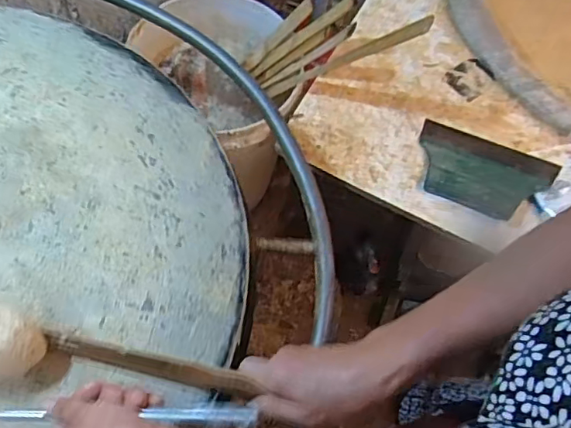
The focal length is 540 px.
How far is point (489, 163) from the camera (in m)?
0.773
